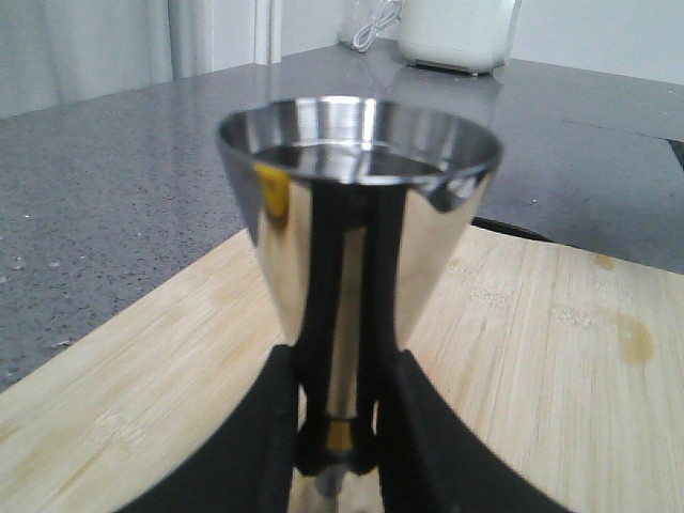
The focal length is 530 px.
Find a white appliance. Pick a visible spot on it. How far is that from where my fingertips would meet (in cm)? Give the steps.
Where the fingertips would meet: pixel (340, 384), depth ≈ 11.6 cm
White appliance: pixel (454, 34), depth ≈ 93.0 cm
Ahead = object depth - fingertip depth = 93.0 - 11.6 = 81.4 cm
Right of the fingertips ≈ 19.7 cm
Down from the fingertips ≈ -38.4 cm
Total distance = sqrt(ahead^2 + right^2 + down^2) = sqrt(81.4^2 + 19.7^2 + (-38.4)^2) = 92.1 cm
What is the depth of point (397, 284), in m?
0.079
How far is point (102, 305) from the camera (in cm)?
26.8
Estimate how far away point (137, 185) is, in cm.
40.1
